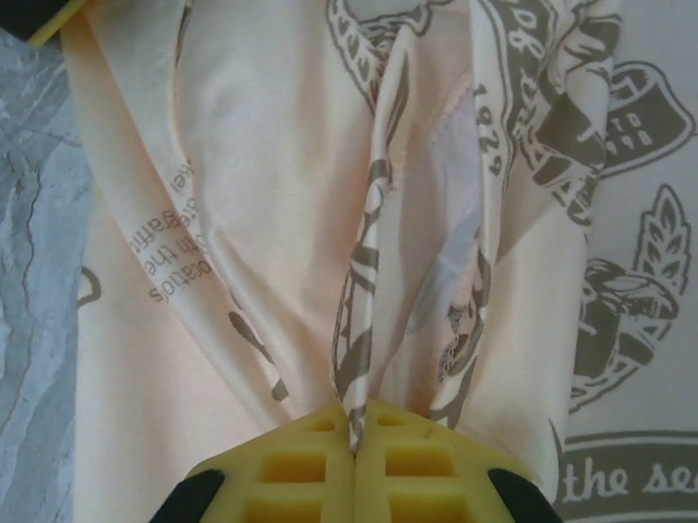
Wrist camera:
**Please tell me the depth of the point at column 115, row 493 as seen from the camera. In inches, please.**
4.0 inches

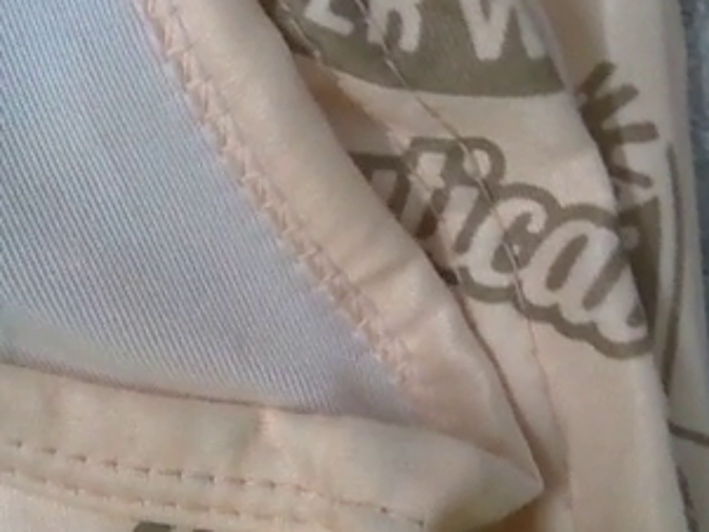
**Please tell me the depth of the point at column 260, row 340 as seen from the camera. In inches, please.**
3.5 inches

